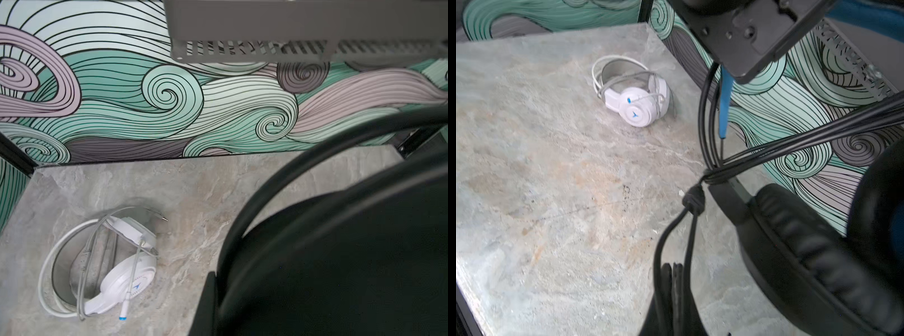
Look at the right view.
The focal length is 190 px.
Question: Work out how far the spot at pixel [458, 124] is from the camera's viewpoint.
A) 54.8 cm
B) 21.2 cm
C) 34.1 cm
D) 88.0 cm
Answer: C

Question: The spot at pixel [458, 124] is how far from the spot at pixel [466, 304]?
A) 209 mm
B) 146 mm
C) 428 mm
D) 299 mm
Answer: D

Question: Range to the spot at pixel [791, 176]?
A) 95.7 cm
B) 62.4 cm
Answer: B

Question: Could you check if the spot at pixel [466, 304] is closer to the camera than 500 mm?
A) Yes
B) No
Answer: A

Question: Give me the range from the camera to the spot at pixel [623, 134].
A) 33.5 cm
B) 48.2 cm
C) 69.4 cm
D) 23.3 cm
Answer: B

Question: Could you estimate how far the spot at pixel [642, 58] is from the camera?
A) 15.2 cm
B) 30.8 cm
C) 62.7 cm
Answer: C

